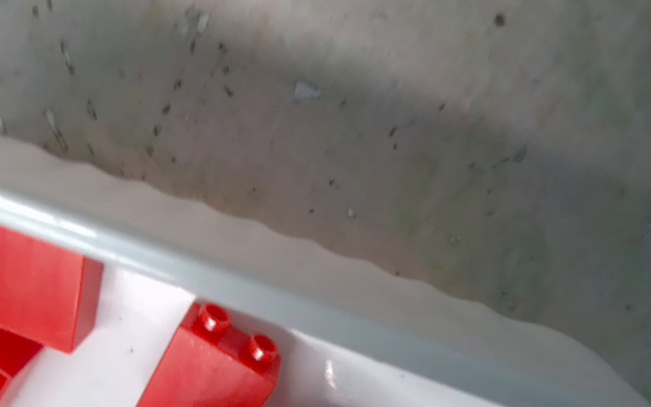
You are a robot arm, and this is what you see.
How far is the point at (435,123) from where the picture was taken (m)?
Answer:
About 0.142 metres from the camera.
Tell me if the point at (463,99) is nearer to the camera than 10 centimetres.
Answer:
nope
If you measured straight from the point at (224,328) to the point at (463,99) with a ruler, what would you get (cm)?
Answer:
About 8.0 centimetres, straight-line.
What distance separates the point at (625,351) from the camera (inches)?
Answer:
Around 6.1 inches.
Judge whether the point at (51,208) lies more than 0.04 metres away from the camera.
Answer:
yep
